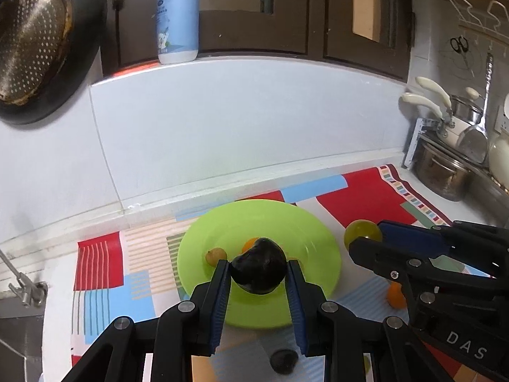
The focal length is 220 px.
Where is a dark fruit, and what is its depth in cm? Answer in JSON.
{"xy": [259, 270], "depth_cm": 10.6}
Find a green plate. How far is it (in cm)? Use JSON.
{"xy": [227, 226], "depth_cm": 33.2}
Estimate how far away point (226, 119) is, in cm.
30.3
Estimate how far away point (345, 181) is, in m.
0.44
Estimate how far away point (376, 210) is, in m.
0.39
